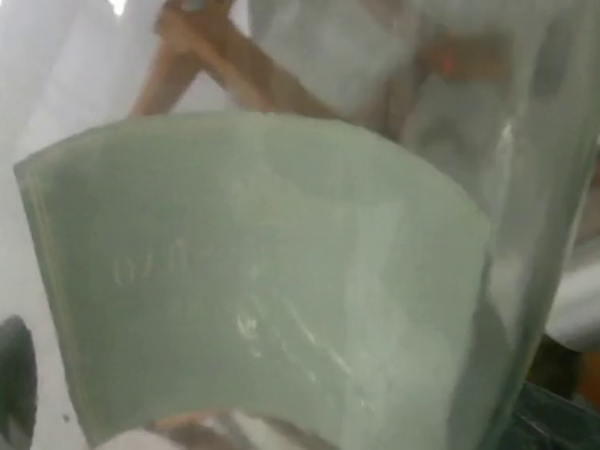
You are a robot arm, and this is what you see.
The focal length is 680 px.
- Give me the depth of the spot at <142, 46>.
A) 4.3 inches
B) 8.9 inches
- B
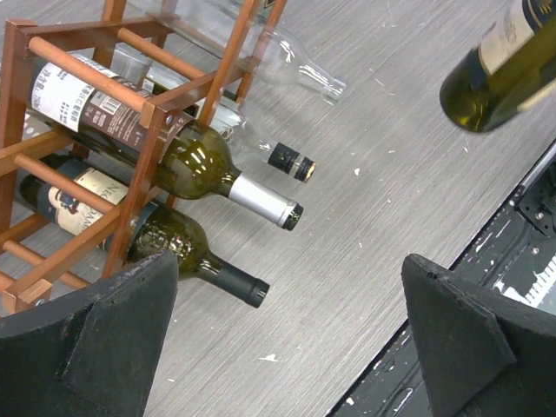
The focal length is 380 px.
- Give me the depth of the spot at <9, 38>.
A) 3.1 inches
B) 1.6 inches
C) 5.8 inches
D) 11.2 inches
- D
